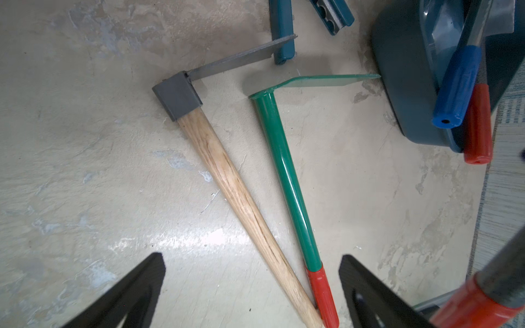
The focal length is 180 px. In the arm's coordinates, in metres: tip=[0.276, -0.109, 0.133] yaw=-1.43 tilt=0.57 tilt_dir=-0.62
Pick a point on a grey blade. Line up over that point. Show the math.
Grey blade: pixel (259, 52)
Where the gripper would land: (211, 201)
Error right in the picture ≈ 0.043 m
Error up in the picture ≈ 0.142 m
Picture right, in the arm's axes = (cos(yaw), sin(yaw)) = (cos(-1.43), sin(-1.43)) = (0.140, -0.990)
Picture up, in the arm's axes = (-sin(yaw), cos(yaw)) = (0.990, 0.140)
Move = error right · picture right + error up · picture up = 0.043 · (0.140, -0.990) + 0.142 · (0.990, 0.140) = (0.147, -0.023) m
Goal = tip + move = (0.276, -0.109) + (0.147, -0.023) = (0.423, -0.132) m
Length of the move = √(0.147² + (-0.023)²) = 0.149 m
Lined up to begin with (within 0.02 m)? 0.149 ≥ 0.02, so no
